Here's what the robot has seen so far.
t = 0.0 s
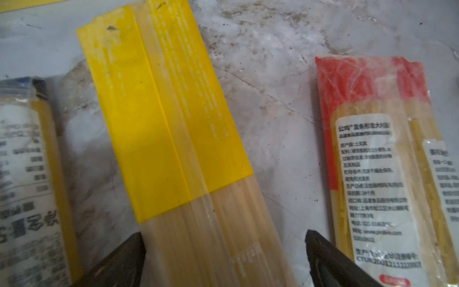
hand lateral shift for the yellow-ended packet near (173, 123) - 3.1 cm left
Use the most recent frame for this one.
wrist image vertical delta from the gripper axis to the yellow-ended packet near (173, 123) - 5.8 cm up
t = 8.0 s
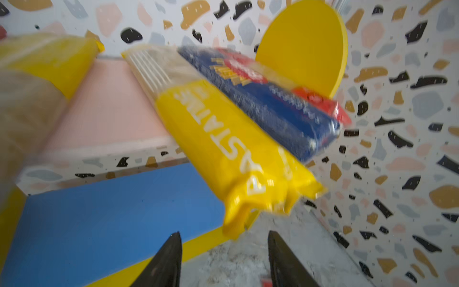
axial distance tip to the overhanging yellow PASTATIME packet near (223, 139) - 5.2 cm
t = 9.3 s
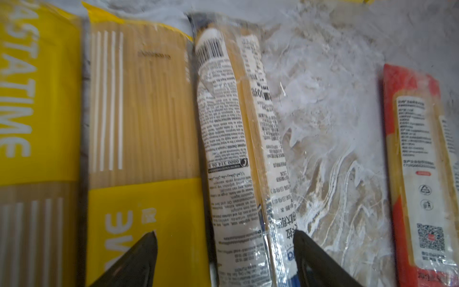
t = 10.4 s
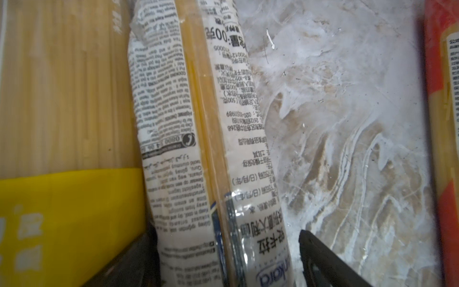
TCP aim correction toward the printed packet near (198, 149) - 1.4 cm left, 5.0 cm up
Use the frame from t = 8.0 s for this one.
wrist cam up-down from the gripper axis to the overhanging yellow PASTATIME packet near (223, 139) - 4.0 cm up
